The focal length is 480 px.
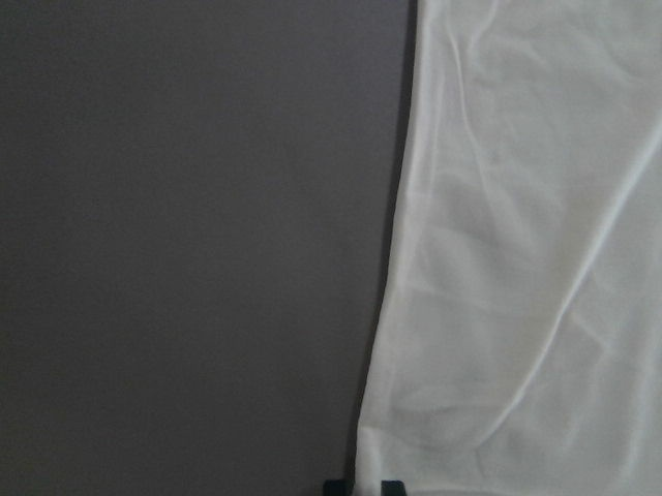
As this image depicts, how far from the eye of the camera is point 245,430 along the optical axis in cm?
15.4

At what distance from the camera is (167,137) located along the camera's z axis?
0.507ft

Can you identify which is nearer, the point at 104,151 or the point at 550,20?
the point at 104,151

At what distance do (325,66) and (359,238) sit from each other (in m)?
0.060

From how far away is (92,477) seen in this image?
14.7 centimetres

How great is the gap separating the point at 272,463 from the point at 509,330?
92 mm

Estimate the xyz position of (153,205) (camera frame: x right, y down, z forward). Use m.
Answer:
(-0.057, -0.015, 0.153)

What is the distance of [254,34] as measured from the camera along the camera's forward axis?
16.1 cm

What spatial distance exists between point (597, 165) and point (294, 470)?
0.500 ft

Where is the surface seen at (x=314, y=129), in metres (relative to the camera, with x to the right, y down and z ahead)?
(-0.006, -0.041, 0.163)

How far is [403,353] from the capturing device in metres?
0.163

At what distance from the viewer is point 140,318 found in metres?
0.151

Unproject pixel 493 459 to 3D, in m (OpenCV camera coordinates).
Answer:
(0.056, 0.072, 0.166)

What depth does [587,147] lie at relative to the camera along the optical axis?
0.581ft

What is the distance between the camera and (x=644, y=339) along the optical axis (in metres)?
0.178

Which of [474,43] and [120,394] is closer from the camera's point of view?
[120,394]

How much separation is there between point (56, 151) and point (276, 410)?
4.22 inches

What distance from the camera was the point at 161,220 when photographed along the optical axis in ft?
0.503

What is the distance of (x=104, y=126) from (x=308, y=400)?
0.359ft

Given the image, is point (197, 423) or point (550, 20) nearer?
point (197, 423)

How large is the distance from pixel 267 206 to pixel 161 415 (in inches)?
2.92
